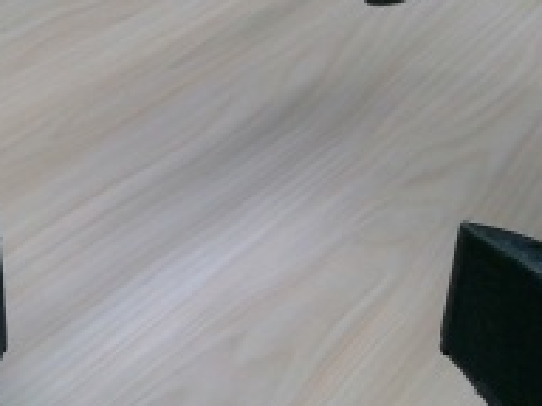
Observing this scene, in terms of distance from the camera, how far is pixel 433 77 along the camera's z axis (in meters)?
0.449

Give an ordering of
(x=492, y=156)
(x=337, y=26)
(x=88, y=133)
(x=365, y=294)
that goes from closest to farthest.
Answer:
(x=365, y=294)
(x=88, y=133)
(x=492, y=156)
(x=337, y=26)

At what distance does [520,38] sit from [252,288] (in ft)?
1.046

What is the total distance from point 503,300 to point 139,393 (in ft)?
0.683

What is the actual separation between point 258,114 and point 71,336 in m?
0.188

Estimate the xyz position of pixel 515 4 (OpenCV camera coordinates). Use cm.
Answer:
(19.1, -15.9, 53.0)

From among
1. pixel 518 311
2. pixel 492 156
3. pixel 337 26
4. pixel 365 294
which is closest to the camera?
pixel 518 311

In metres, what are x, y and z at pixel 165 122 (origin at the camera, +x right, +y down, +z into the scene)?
(-0.066, -0.050, 0.375)

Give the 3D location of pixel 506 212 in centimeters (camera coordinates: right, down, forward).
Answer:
(13.3, 0.6, 37.9)

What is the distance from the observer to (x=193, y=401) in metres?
0.268

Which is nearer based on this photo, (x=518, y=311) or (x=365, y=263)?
(x=518, y=311)

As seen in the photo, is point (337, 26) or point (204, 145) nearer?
point (204, 145)

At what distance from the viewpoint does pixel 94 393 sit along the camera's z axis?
0.260 metres

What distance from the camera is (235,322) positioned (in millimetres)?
297

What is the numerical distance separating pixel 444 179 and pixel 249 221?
0.126 m

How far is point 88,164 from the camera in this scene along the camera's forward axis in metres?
0.342

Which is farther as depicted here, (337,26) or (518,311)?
(337,26)

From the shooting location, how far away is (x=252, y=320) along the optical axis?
11.79 inches

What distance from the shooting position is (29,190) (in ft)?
1.060

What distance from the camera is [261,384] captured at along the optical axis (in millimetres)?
280

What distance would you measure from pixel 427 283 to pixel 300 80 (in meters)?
0.165

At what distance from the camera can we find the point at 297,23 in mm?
464

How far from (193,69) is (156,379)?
221mm
